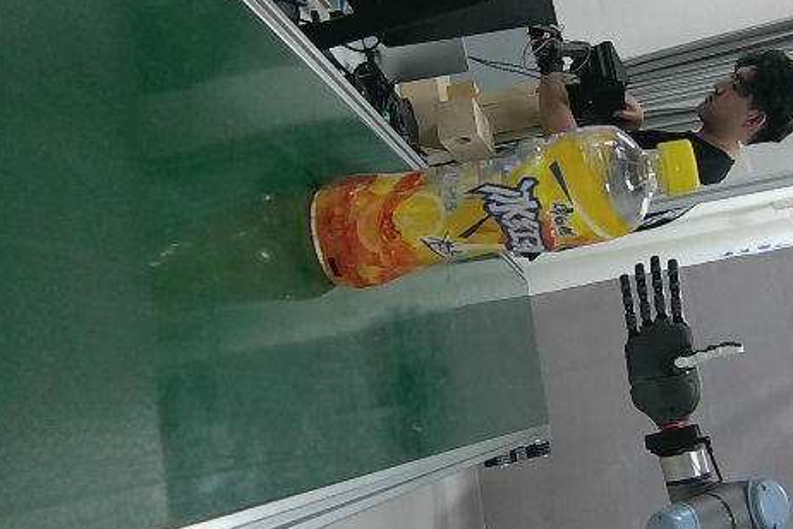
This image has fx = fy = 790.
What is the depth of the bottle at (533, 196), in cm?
44.1
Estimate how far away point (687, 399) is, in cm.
123.3
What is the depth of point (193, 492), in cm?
28.1
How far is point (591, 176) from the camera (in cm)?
41.6
